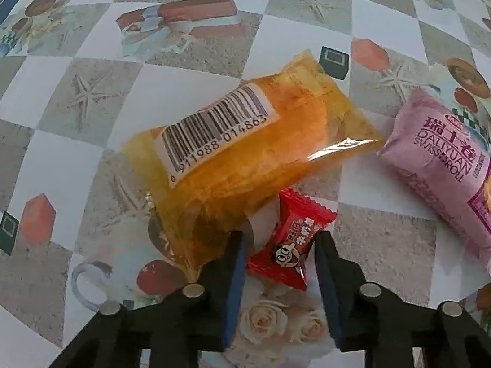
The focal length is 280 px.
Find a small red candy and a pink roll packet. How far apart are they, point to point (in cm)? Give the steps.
Small red candy: at (302, 217), depth ~ 12.5 cm
Pink roll packet: at (435, 154), depth ~ 12.3 cm
Difference in the image plane ~ 7.4 cm
Depth difference = 12.5 - 12.3 = 0.2 cm
Distance = sqrt(difference in the image plane**2 + depth difference**2) = sqrt(7.4**2 + 0.2**2) = 7.4 cm
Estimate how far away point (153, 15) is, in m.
0.173
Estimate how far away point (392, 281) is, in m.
0.132
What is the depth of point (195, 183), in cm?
10.0
